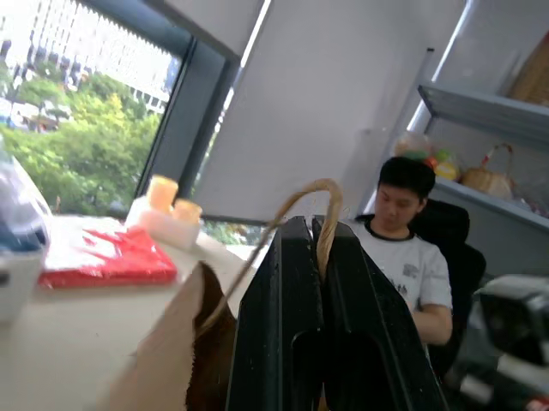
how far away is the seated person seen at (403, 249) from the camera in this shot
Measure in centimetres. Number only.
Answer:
108.1
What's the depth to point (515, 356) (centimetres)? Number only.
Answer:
18.6
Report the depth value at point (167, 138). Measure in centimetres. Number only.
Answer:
109.9
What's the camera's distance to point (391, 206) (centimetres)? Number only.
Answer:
104.7
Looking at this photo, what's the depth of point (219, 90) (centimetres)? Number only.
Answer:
104.3
